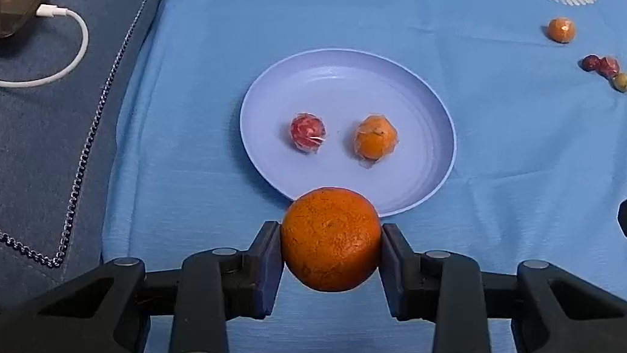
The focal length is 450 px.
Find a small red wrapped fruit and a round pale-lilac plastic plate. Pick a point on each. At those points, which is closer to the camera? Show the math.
Small red wrapped fruit: pixel (309, 133), depth ≈ 39.6 cm
Round pale-lilac plastic plate: pixel (347, 83), depth ≈ 46.9 cm
Depths: 39.6 < 46.9
Closer: small red wrapped fruit
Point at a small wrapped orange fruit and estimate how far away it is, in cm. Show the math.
Pixel: (375, 137)
Edges: (358, 155), (390, 123)
Apparent size = sqrt((390 - 358)^2 + (155 - 123)^2) = 45 px
Physical size ≈ 4.1 cm
Depth = focal length * physical size / apparent size = 450 * 4.1 / 45 = 41.0 cm
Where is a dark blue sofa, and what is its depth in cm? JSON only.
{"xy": [14, 95], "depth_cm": 24.4}
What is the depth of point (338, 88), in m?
0.463
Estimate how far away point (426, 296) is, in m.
0.098
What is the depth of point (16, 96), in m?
0.245
